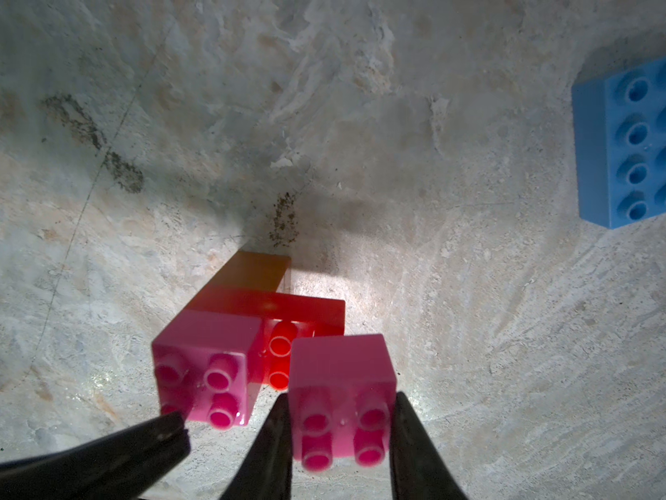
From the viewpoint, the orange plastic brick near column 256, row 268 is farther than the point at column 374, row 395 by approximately 6.4 cm.
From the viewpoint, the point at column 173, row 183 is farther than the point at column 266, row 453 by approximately 8.0 cm.
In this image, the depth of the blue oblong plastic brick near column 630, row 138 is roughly 11.5 cm.
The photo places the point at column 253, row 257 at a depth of 15.5 cm.
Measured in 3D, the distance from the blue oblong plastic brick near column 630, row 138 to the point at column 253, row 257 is 18.0 cm.
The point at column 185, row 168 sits 14.6 cm from the camera.
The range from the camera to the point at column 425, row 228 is 15.2 cm.
